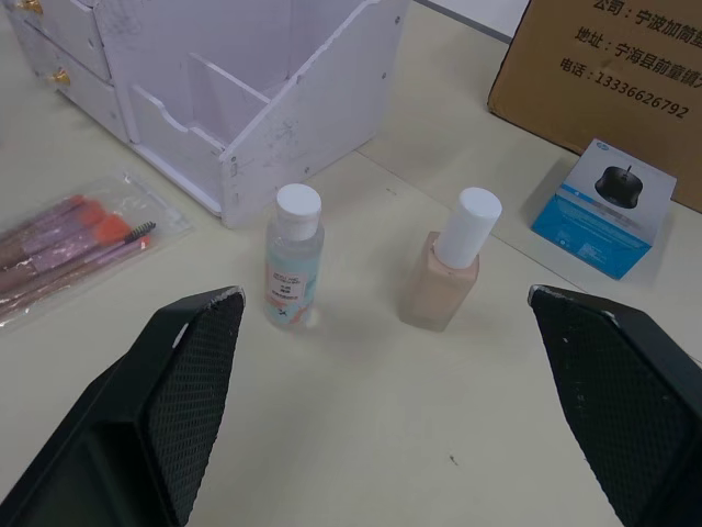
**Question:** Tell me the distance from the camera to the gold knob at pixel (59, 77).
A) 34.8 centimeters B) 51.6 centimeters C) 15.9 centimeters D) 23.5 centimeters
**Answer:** A

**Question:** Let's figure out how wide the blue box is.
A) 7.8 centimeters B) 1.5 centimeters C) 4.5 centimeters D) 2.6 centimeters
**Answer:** A

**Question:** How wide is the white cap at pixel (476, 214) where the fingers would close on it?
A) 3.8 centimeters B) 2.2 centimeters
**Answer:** B

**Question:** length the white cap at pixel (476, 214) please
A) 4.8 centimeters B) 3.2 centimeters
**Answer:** A

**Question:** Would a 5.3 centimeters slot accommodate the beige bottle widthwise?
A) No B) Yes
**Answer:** B

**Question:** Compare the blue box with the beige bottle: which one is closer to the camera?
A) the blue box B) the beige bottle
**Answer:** B

